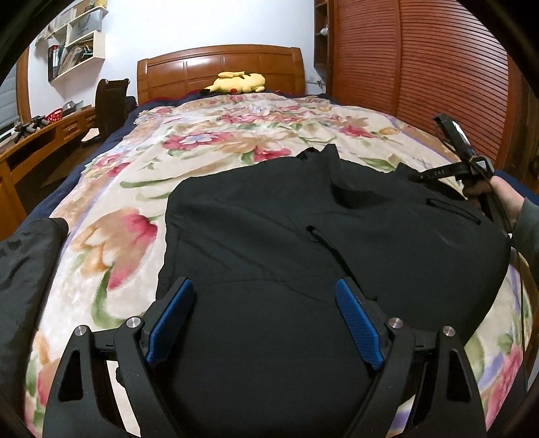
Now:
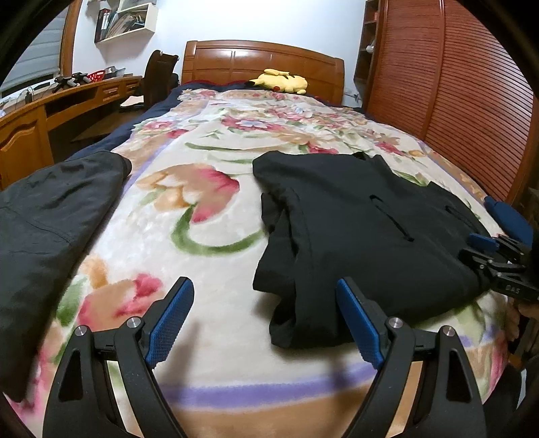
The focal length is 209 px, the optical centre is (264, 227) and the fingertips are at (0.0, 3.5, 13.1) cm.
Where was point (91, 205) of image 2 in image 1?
[31, 281]
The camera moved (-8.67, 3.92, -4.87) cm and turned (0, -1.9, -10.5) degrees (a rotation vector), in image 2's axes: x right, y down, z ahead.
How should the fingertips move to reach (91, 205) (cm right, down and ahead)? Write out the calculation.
Same point in image 1: (31, 281)
Lens distortion: too large to triangulate
Estimated depth ~ 17.5 cm
Right of the camera ~ -19.6 cm
Down from the camera ~ -2.5 cm
Offset = (right, down, depth) - fingertips = (-19.6, -2.5, 17.5) - (0.0, 3.5, 13.1) = (-19.6, -6.0, 4.4) cm
Between the fingers? no
